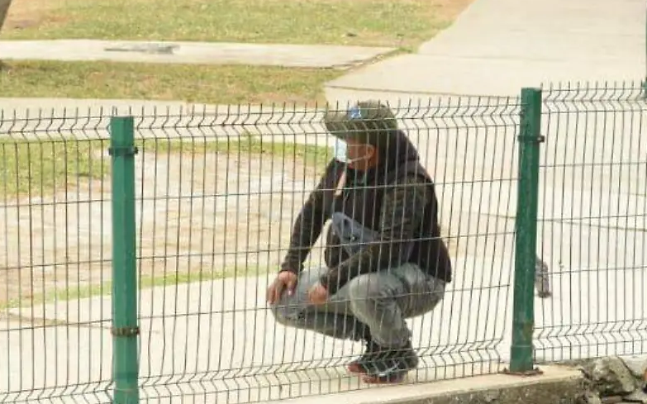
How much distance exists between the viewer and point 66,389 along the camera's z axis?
8.03m

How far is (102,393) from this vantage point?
799 centimetres

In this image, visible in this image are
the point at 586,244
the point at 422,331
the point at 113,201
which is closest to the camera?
the point at 113,201

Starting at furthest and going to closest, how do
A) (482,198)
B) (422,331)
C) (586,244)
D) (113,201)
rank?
(482,198) > (586,244) > (422,331) > (113,201)

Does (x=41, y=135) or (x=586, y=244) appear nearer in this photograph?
(x=586, y=244)

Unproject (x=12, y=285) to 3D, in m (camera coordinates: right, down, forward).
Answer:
(-1.63, 0.44, 10.67)

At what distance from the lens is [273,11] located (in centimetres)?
2415

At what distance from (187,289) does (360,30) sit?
14327 mm

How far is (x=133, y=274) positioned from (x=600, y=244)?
3514mm

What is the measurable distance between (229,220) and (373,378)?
176 inches

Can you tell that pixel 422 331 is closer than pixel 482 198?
Yes

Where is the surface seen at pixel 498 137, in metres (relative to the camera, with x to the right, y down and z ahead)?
(1.29, -0.47, 14.91)

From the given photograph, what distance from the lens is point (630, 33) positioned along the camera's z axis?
2165 cm

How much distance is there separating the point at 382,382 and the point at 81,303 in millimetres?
2175

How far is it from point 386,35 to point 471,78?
366 cm

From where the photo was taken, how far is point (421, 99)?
57.0 ft

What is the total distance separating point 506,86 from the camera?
59.3 feet

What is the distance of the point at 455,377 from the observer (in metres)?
8.71

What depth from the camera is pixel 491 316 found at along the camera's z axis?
31.1 ft

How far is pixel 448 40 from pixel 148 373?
1374 cm

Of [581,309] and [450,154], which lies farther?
[450,154]

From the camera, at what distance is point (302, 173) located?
12750 mm

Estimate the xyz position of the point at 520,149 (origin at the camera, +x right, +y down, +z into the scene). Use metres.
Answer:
(0.83, -0.22, 8.54)
